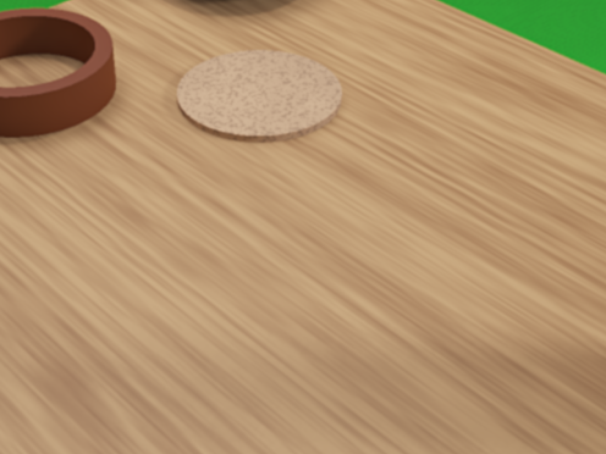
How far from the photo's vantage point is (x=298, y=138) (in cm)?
57.0

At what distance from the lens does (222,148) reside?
0.562 meters

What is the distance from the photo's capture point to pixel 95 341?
1.484 feet

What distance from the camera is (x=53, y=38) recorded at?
0.626 meters

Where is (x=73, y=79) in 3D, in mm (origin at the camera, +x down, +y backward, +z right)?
(-73, -565, -114)

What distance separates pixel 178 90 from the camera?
59.6cm

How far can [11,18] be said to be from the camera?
617 millimetres

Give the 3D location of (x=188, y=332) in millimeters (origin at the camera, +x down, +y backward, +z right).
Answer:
(42, -458, -46)

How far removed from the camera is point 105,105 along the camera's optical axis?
0.590 metres

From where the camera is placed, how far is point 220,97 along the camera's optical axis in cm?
59.2

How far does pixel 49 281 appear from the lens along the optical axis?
0.480 meters
